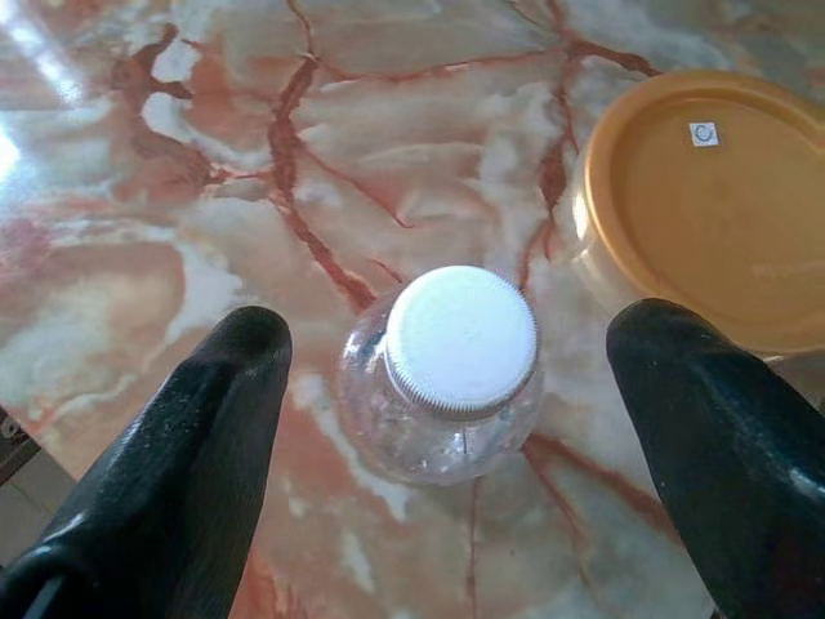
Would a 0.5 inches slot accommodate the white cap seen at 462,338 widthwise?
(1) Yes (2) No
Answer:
2
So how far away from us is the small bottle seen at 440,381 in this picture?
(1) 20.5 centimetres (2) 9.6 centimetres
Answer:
2
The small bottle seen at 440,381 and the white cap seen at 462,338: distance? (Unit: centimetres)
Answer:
0.9 centimetres
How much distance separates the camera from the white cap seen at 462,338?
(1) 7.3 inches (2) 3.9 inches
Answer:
2
